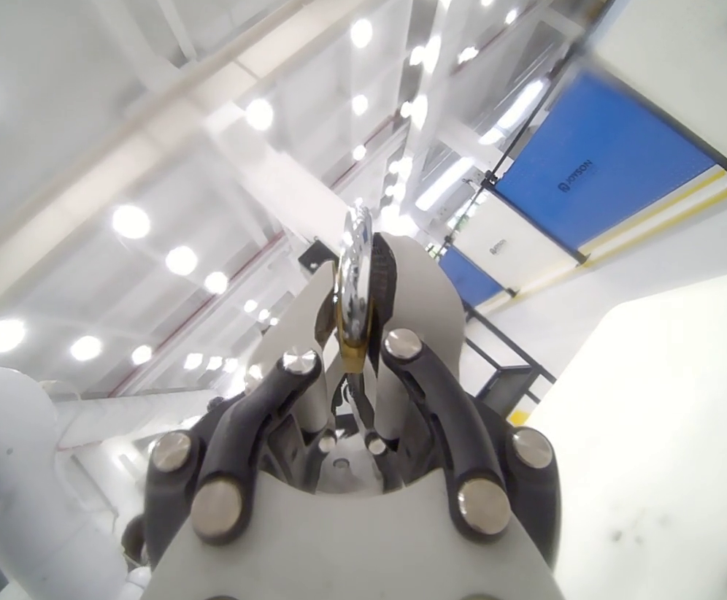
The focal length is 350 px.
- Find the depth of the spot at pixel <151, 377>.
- It's roughly 16.2 feet from the lens.
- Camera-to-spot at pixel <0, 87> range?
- I'd say 5.8 feet.
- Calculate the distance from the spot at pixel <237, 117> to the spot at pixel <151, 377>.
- Straight line: 13.2 feet.
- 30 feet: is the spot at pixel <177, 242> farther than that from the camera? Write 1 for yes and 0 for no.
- 0
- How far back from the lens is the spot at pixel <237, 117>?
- It's about 8.1 feet away.
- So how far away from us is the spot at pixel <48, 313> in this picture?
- Maybe 10.1 feet.
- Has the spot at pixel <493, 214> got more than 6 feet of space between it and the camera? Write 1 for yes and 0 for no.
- 1
